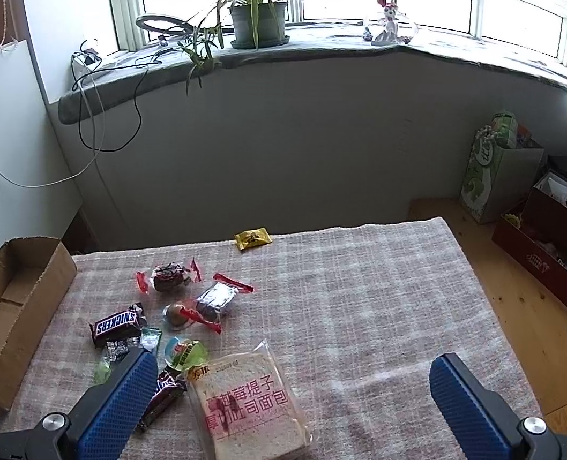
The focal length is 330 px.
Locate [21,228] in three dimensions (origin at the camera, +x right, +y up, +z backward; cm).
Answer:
(-58.9, 1.8, -56.9)

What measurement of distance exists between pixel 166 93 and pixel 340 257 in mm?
555

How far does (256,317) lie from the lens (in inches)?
14.51

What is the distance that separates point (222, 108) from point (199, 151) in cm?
12.3

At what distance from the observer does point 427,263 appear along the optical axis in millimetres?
408

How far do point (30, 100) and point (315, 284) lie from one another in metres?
0.796

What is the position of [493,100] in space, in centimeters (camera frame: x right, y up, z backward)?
(56.0, 36.5, -71.0)

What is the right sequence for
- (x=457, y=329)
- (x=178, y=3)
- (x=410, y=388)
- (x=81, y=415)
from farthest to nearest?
(x=178, y=3)
(x=457, y=329)
(x=410, y=388)
(x=81, y=415)

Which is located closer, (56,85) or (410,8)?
(56,85)

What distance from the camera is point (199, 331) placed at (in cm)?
35.7

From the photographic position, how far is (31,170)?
615 millimetres

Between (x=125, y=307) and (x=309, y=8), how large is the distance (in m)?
1.401

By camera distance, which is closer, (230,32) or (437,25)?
(230,32)

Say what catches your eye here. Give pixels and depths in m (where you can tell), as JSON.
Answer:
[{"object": "plaid-covered table", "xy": [369, 307], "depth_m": 0.366}, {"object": "empty cardboard box", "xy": [2, 307]}, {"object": "bagged bread slice", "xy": [248, 416], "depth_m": 0.241}, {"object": "bag", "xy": [498, 173], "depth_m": 0.721}, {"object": "yellow packet", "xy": [252, 239], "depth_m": 0.457}, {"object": "potted plant", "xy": [256, 17], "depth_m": 0.619}]

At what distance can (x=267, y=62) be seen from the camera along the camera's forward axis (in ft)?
2.170

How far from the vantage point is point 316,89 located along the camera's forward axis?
70.8 cm

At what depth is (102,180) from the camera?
80.3 centimetres

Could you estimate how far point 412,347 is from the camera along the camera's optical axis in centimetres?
31.9
